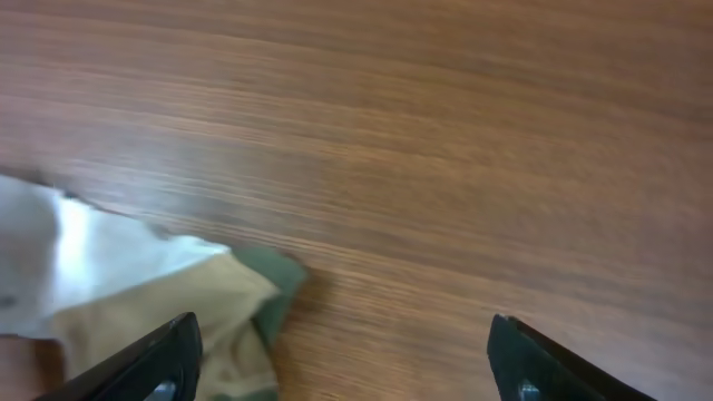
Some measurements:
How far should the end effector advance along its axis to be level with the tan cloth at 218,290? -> 93 mm.
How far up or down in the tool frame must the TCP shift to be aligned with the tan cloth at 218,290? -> Down 62 mm.
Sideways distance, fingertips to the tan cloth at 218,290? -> Left 77 mm.
